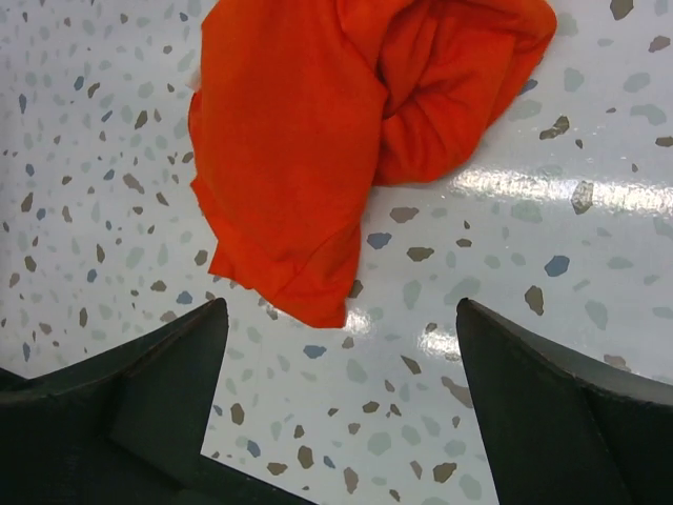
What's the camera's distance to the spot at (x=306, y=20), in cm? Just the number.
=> 25.0
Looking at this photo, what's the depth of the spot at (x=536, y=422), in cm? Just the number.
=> 8.8
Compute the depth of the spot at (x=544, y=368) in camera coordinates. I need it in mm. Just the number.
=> 85
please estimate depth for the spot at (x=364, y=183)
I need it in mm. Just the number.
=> 277
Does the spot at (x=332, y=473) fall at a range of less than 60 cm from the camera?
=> yes
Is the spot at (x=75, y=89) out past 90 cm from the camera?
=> no
